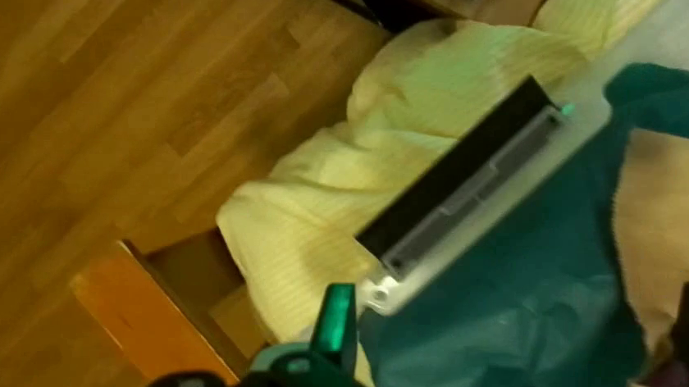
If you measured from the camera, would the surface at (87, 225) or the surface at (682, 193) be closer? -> the surface at (682, 193)
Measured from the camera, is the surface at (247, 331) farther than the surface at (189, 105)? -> no
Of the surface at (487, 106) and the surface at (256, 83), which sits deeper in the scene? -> the surface at (256, 83)
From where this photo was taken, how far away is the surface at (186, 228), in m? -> 1.50 meters
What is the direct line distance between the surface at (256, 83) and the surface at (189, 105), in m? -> 0.17 meters
